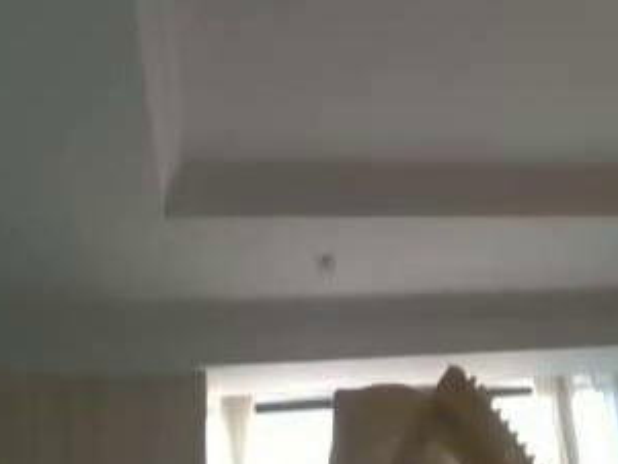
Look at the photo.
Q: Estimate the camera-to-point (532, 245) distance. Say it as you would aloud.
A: eleven feet
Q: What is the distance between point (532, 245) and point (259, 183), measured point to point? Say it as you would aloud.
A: five feet
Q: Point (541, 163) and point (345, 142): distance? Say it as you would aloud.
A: three feet
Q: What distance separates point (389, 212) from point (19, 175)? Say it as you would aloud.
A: five feet
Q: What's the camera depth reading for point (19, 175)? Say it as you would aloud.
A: eight feet
